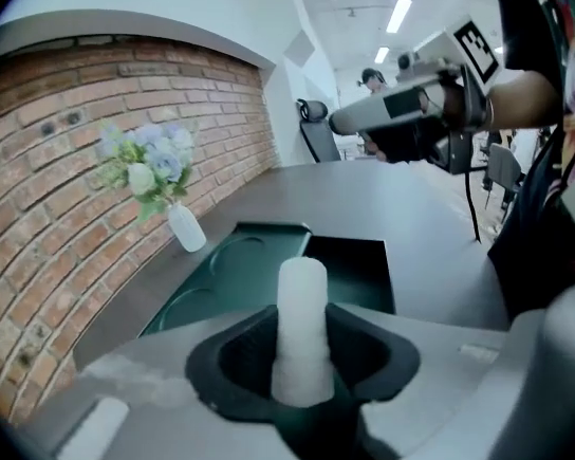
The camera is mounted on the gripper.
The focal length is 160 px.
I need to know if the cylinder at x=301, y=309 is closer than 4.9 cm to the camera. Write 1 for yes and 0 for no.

0

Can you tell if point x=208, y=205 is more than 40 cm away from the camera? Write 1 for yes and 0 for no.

1

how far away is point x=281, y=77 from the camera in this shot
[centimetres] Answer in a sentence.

The z-distance from the camera to point x=281, y=77 is 75.7 cm.

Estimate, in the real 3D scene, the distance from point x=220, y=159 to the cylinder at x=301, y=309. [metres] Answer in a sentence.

The distance separating point x=220, y=159 and the cylinder at x=301, y=309 is roughly 0.700 m.

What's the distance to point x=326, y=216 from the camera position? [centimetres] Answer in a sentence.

Point x=326, y=216 appears at a camera distance of 38.3 cm.

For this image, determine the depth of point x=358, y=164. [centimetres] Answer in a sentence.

From the lens, point x=358, y=164 is about 68.2 cm away.

